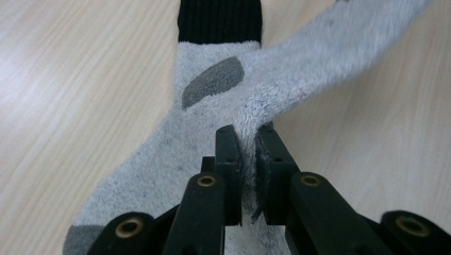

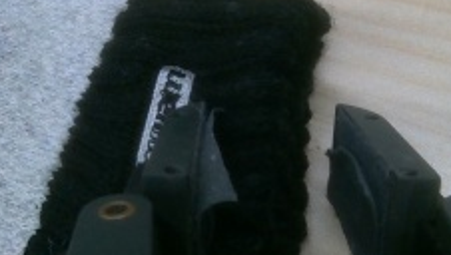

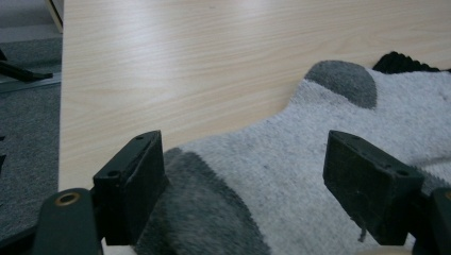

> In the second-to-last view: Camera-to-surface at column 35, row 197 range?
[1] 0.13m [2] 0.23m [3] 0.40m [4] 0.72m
[1]
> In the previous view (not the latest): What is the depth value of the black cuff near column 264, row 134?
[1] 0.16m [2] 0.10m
[2]
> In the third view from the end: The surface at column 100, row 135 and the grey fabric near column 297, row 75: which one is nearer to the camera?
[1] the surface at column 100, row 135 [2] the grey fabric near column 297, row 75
[2]
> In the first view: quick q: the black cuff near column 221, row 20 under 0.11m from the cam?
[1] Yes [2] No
[2]
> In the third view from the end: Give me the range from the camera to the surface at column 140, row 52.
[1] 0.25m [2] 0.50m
[1]
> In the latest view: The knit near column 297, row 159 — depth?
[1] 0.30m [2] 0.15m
[2]
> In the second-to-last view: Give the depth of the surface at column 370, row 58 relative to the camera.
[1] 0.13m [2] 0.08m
[1]
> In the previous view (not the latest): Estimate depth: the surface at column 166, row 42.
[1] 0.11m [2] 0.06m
[1]
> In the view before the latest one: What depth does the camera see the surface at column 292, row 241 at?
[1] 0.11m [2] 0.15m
[1]
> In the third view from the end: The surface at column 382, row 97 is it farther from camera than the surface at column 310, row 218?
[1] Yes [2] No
[1]
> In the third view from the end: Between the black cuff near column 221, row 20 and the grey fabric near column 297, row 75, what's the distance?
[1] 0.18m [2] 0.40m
[1]
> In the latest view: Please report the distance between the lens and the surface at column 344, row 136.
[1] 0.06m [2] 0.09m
[2]
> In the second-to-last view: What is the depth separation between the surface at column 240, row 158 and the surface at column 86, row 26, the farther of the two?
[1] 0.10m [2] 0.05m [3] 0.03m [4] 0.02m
[2]
